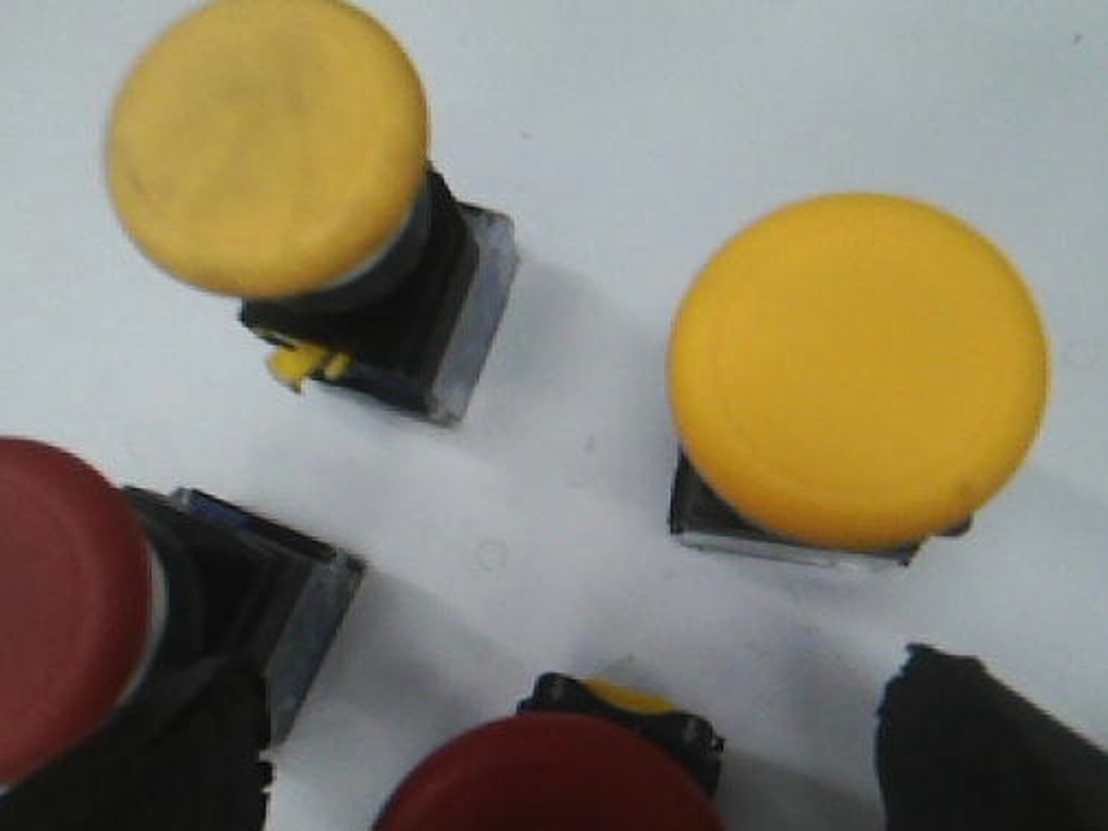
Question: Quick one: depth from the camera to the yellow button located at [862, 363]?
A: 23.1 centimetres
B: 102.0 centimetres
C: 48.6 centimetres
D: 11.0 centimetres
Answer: D

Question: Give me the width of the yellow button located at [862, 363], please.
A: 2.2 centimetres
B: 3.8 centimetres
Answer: B

